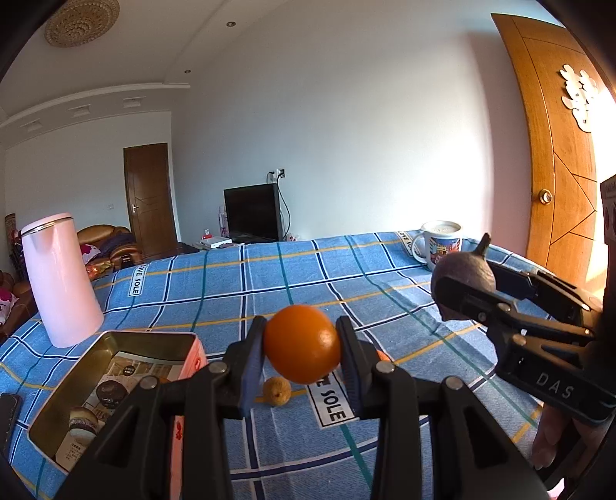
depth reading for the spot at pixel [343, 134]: 128.4 centimeters.
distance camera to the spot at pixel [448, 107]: 80.3 centimeters.
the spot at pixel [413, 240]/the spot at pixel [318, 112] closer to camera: The spot at pixel [413, 240].
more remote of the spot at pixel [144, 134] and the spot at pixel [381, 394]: The spot at pixel [144, 134].
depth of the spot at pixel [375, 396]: 6.8 centimeters.
